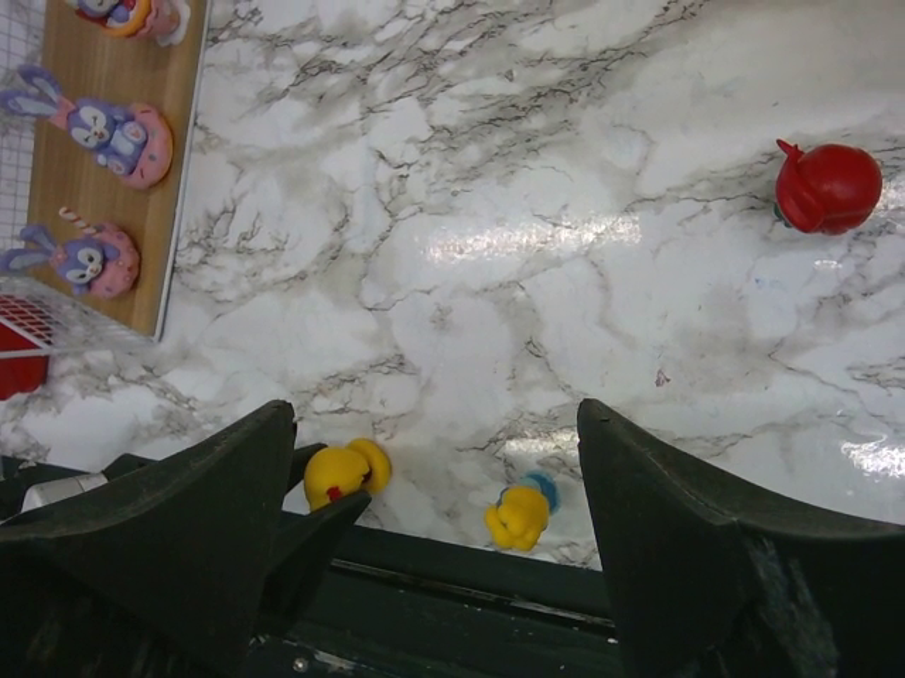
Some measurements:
Determine the left-right offset of the small yellow duck toy near column 337, row 472 from the fingertips.
2.5 in left
Which way should the end effector shift to line up with the small red toy near column 827, row 184, left or right?
Right
Along the approach direction, how far is the small red toy near column 827, row 184 past the fingertips?
3.8 in
The small yellow duck toy near column 337, row 472 — depth?
12.9 in
